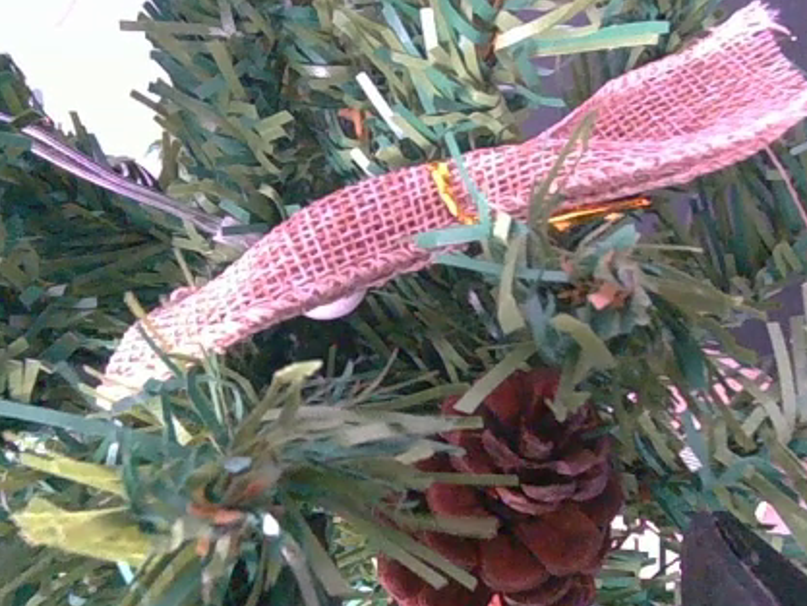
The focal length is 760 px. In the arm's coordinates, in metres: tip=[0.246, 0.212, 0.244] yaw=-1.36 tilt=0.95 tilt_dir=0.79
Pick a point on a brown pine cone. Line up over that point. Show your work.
Brown pine cone: pixel (544, 556)
Going straight down, the gripper lands at: (509, 552)
Error right in the picture ≈ 0.004 m
Error up in the picture ≈ -0.001 m
Picture right, in the arm's axes = (cos(yaw), sin(yaw)) = (cos(-1.36), sin(-1.36)) = (0.209, -0.978)
Picture up, in the arm's axes = (-sin(yaw), cos(yaw)) = (0.978, 0.209)
Move = error right × picture right + error up × picture up = 0.004 × (0.209, -0.978) + (-0.001) × (0.978, 0.209) = (0.000, -0.004) m
Target = tip + move = (0.246, 0.212) + (0.000, -0.004) = (0.246, 0.208) m
Distance to move = √(0.000² + (-0.004)²) = 0.004 m
Already lined up (within 0.02 m)? 0.004 < 0.02, so yes
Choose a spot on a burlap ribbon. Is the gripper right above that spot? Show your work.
Burlap ribbon: pixel (691, 113)
Going straight down, the gripper lands at: (509, 552)
Error right in the picture ≈ 0.020 m
Error up in the picture ≈ 0.064 m
Picture right, in the arm's axes = (cos(yaw), sin(yaw)) = (cos(-1.36), sin(-1.36)) = (0.209, -0.978)
Picture up, in the arm's axes = (-sin(yaw), cos(yaw)) = (0.978, 0.209)
Move = error right × picture right + error up × picture up = 0.020 × (0.209, -0.978) + 0.064 × (0.978, 0.209) = (0.067, -0.006) m
Target = tip + move = (0.246, 0.212) + (0.067, -0.006) = (0.313, 0.206) m
Distance to move = √(0.067² + (-0.006)²) = 0.067 m
Lined up (within 0.02 m)? 0.067 ≥ 0.02, so no
